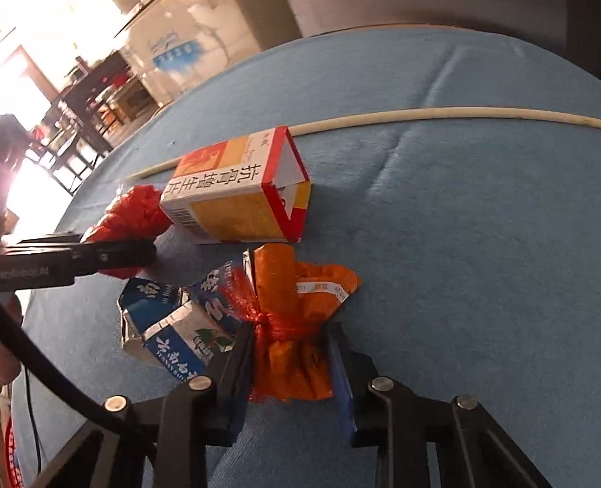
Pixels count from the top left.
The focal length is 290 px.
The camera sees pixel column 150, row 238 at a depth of 17 cm.
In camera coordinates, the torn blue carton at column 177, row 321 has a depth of 12 cm.
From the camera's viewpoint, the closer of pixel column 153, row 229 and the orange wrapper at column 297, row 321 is the orange wrapper at column 297, row 321.
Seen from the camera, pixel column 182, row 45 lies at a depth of 86 cm.
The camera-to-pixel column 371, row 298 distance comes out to 13 cm.
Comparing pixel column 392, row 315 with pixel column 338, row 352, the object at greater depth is pixel column 392, row 315.
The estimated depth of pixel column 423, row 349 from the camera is 11 cm.
